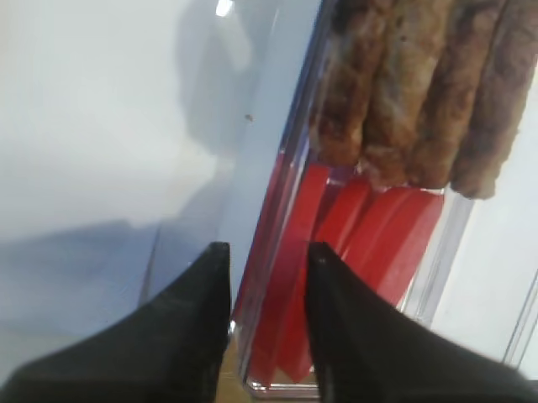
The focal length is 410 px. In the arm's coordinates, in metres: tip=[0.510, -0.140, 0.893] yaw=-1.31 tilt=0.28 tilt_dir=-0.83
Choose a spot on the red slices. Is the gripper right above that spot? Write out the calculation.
Red slices: pixel (369, 232)
Spot straight below the gripper: (265, 265)
Gap right in the picture: about 0.039 m
Gap up in the picture: about 0.004 m
Picture right, in the arm's axes = (cos(yaw), sin(yaw)) = (cos(-1.31), sin(-1.31)) = (0.258, -0.966)
Picture up, in the arm's axes = (-sin(yaw), cos(yaw)) = (0.966, 0.258)
Move = gap right * picture right + gap up * picture up = 0.039 * (0.258, -0.966) + 0.004 * (0.966, 0.258) = (0.014, -0.037) m
New position = tip + move = (0.510, -0.140) + (0.014, -0.037) = (0.524, -0.177) m
Length of the move = sqrt(0.014^2 + (-0.037)^2) = 0.040 m
Lined up (within 0.02 m)? 0.040 >= 0.02, so no
